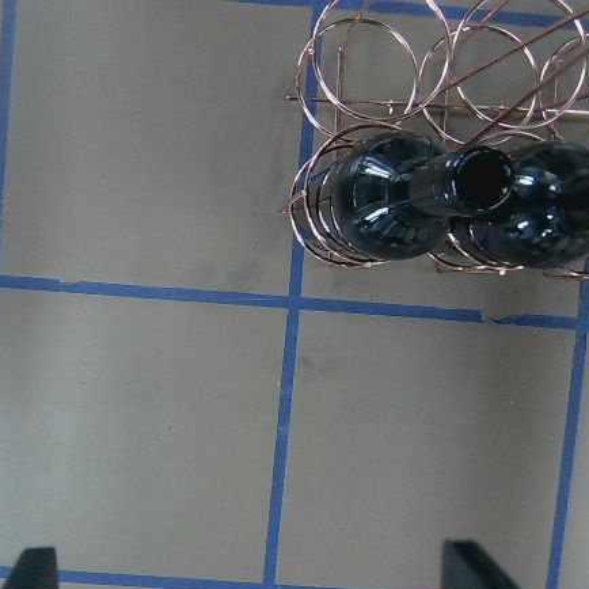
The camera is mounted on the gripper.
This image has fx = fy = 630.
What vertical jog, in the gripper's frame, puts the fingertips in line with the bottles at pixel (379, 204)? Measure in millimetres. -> up: 106 mm
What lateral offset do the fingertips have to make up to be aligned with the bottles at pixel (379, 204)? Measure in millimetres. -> right: 82 mm
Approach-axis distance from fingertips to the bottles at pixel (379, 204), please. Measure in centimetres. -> approx. 18 cm
